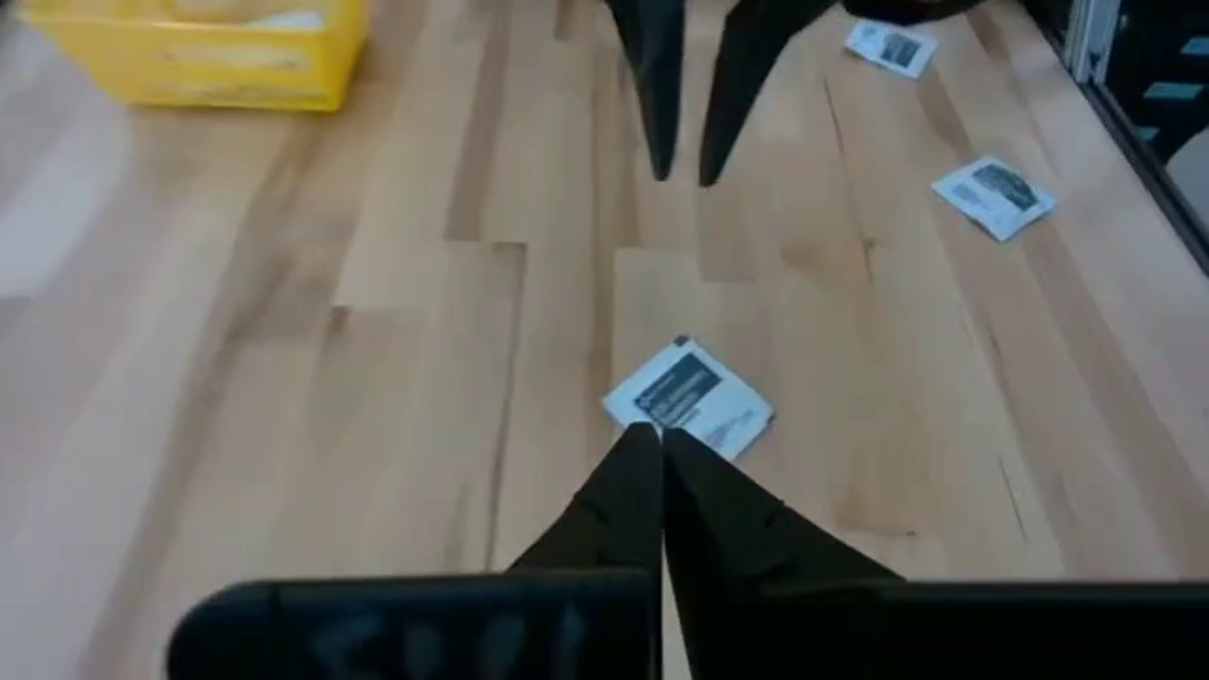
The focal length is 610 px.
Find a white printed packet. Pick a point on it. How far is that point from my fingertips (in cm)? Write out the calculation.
Where the fingertips would meet: pixel (666, 452), depth ≈ 11.0 cm
White printed packet: pixel (988, 189), depth ≈ 34.8 cm
Forward = object depth − fingertip depth = 34.8 − 11.0 = 23.8 cm
Right of the fingertips ≈ 20.7 cm
Down from the fingertips ≈ -10.8 cm
Straight-line distance = √(forward² + right² + down²) = √(23.8² + 20.7² + (-10.8)²) = 33.3 cm
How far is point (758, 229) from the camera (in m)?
0.325
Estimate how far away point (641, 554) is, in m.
0.063
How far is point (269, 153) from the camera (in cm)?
33.7
